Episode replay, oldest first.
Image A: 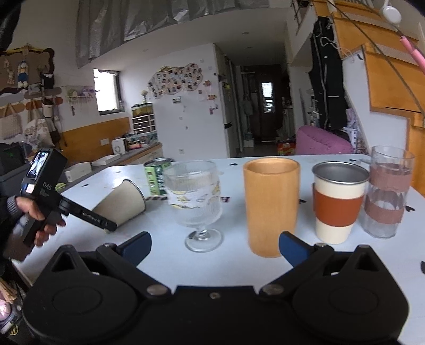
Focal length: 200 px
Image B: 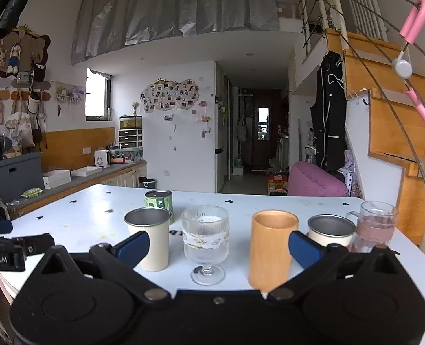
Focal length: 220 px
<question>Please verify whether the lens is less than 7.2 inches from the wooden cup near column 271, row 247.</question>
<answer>Nope</answer>
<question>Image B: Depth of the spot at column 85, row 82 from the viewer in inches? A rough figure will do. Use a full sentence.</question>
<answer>The estimated depth of the spot at column 85, row 82 from the camera is 90 inches.</answer>
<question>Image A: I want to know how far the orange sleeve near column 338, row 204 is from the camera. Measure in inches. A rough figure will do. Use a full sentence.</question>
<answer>The camera is separated from the orange sleeve near column 338, row 204 by 8 inches.</answer>
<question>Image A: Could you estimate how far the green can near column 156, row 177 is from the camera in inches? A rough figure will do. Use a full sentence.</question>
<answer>Measured from the camera, the green can near column 156, row 177 is 18 inches away.</answer>
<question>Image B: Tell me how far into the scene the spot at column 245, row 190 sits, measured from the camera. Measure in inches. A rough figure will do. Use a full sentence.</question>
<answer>The spot at column 245, row 190 lies at roughly 125 inches from the camera.</answer>
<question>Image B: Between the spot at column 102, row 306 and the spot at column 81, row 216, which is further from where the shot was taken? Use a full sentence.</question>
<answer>Of the spot at column 81, row 216 and the spot at column 102, row 306, the more distant from the viewpoint is the spot at column 81, row 216.</answer>
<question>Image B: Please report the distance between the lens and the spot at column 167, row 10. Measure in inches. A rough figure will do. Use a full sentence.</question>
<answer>The spot at column 167, row 10 has a depth from the camera of 64 inches.</answer>
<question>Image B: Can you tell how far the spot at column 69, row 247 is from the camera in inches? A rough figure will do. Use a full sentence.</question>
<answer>The spot at column 69, row 247 lies at roughly 15 inches from the camera.</answer>
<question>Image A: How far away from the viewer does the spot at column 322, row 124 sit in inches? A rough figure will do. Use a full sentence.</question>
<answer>From the lens, the spot at column 322, row 124 is about 41 inches away.</answer>
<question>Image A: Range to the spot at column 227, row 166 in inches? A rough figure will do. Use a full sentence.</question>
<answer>The camera's distance to the spot at column 227, row 166 comes out to 24 inches.</answer>
